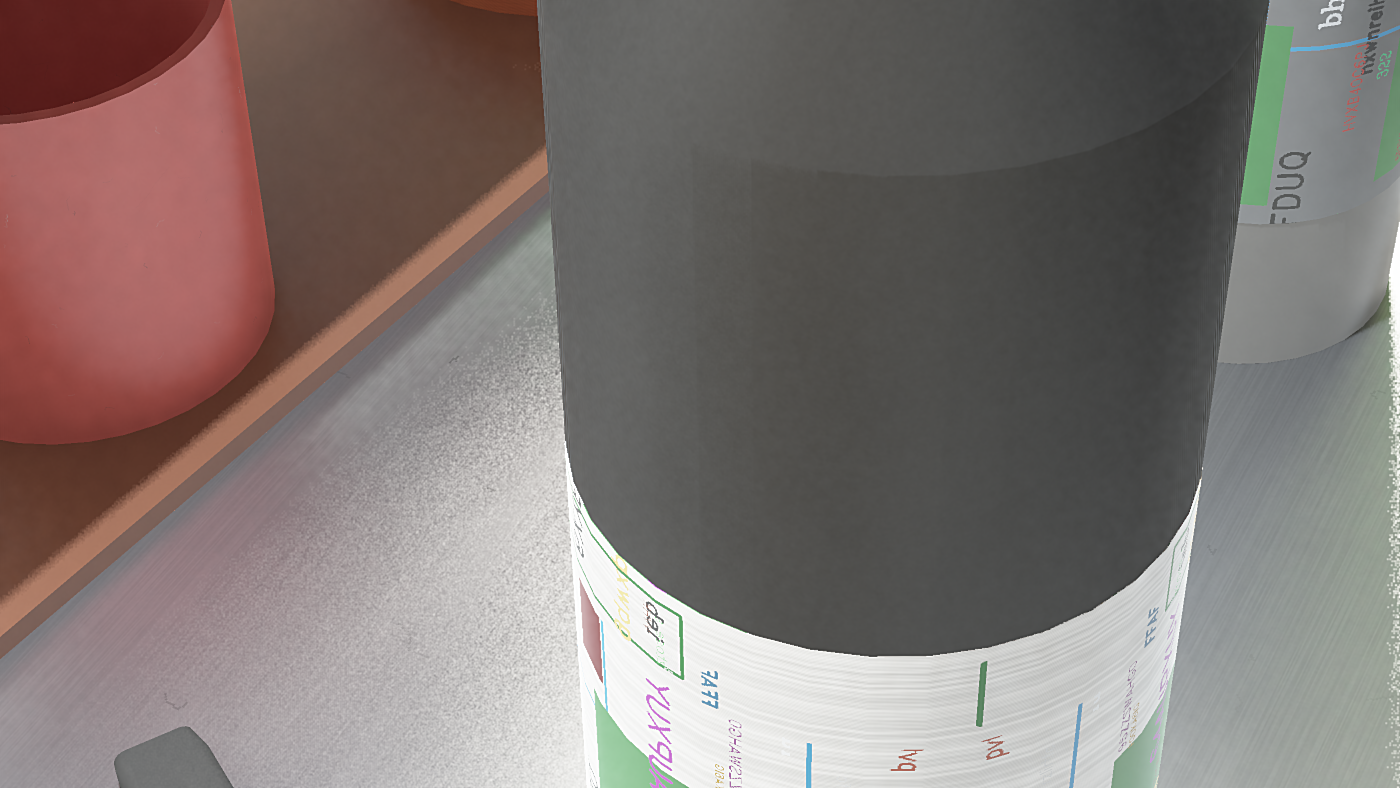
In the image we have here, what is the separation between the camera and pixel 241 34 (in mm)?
723

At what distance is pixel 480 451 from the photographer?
615mm

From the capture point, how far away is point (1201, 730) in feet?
1.81

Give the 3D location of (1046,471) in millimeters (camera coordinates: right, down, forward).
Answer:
(42, 9, 342)

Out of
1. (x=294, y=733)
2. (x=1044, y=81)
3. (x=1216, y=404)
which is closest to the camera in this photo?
(x=1044, y=81)

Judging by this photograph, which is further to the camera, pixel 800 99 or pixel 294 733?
pixel 294 733

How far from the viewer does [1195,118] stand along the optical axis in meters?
0.32

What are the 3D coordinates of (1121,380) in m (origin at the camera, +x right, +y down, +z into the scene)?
(0.050, -0.002, 0.339)

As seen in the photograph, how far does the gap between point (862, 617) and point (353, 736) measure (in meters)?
0.22

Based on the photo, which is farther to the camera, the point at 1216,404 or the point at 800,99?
the point at 1216,404

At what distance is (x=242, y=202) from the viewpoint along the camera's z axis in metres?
0.61

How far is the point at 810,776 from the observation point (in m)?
0.38

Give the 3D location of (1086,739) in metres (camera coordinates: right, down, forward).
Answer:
(0.052, 0.047, 0.383)

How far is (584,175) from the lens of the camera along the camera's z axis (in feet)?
1.10

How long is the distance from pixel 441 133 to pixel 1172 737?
0.807 feet

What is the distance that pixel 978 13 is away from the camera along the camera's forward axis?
0.30 meters

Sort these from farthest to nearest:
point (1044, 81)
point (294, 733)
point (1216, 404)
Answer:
point (1216, 404) > point (294, 733) > point (1044, 81)

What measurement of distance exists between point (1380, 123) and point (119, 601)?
0.28 m

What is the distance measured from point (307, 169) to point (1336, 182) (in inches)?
9.58

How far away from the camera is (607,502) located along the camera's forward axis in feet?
1.21

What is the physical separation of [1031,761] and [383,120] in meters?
0.36

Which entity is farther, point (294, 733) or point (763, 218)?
point (294, 733)

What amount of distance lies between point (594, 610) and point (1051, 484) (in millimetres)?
76
